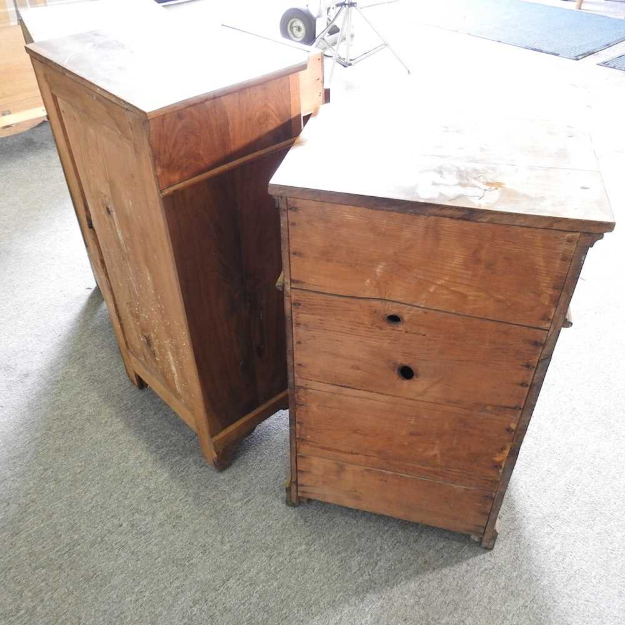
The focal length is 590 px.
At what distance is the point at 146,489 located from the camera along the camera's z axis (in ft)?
4.67

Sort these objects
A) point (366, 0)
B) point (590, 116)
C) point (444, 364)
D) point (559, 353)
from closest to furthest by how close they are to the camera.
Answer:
1. point (444, 364)
2. point (559, 353)
3. point (590, 116)
4. point (366, 0)

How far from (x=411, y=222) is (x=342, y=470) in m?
0.62

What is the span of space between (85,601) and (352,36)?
3.74 m

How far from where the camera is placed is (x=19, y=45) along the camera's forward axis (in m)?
2.71

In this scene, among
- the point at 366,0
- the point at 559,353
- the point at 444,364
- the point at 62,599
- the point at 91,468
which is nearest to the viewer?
the point at 444,364

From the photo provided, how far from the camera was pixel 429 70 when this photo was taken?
365 cm

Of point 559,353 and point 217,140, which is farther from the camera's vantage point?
point 559,353

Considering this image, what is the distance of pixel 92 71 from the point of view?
106cm

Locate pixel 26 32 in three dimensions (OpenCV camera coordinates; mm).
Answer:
(-793, -775, 1646)

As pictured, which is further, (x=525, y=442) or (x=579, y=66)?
(x=579, y=66)

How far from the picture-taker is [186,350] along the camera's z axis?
1254 millimetres

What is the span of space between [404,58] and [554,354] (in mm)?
2732

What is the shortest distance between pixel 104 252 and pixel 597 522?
1315 mm

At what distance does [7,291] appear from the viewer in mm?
2049

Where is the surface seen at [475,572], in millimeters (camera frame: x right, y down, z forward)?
(347, 554, 1266)

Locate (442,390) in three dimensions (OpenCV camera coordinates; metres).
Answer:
(0.23, 0.14, 1.05)

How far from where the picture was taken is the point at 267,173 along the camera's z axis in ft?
3.83

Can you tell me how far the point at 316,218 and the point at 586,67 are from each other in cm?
375

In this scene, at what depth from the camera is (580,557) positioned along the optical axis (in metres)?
1.29

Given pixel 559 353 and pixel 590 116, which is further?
pixel 590 116

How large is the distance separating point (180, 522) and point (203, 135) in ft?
2.82

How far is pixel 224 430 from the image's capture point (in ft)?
4.65
